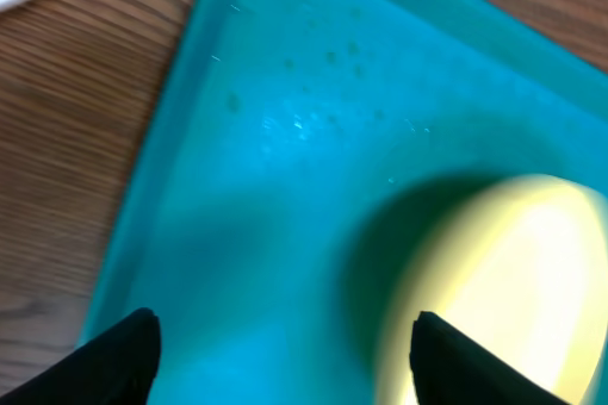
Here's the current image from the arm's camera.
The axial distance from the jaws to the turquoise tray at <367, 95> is 0.125 metres.
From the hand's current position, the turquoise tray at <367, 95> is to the right.
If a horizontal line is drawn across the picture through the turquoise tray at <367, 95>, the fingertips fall below it.
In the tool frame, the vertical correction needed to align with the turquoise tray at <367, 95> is 0.030 metres up.
